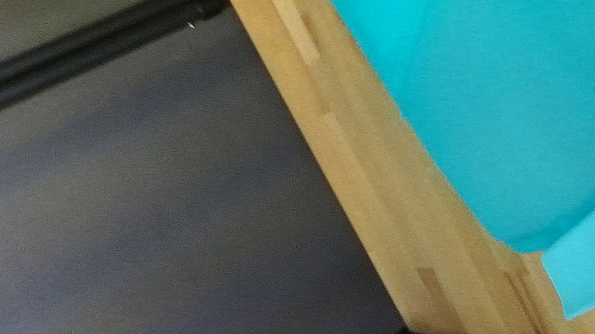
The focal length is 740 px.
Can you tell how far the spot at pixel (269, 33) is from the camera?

About 0.579 m.

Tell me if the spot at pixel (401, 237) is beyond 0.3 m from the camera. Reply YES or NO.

YES.

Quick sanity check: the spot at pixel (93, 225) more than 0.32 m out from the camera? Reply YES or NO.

YES.

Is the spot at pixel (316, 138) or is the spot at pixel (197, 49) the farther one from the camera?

The spot at pixel (197, 49).

